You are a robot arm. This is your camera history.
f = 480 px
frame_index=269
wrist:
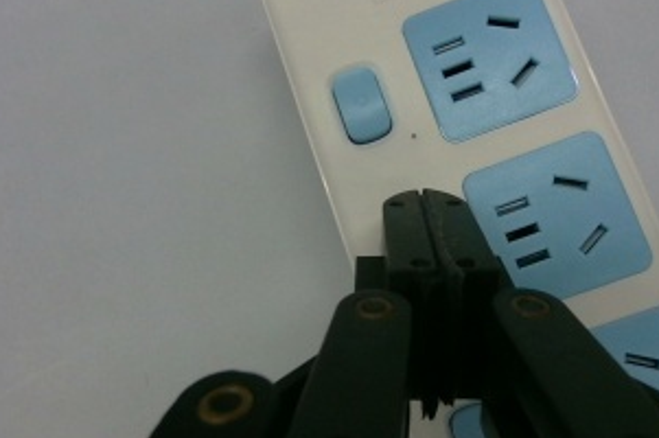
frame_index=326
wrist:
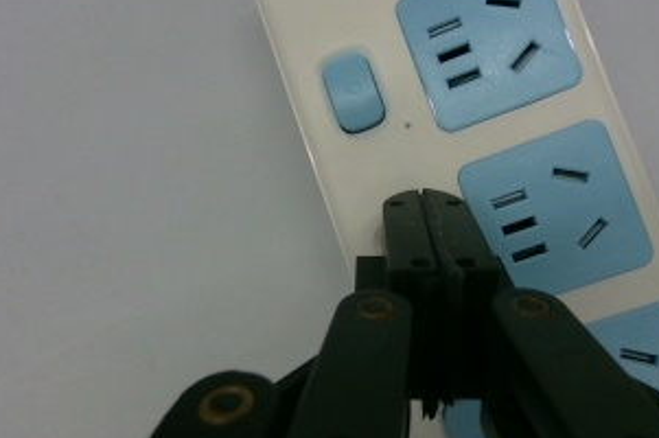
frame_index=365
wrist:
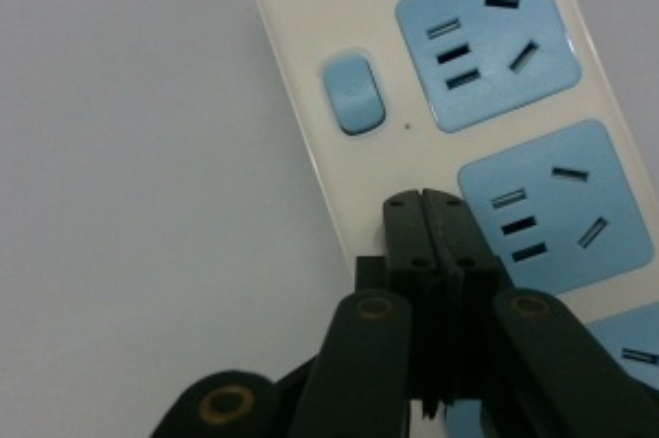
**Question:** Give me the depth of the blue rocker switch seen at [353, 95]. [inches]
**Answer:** 4.4 inches

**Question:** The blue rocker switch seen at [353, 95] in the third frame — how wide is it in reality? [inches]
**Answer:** 0.4 inches

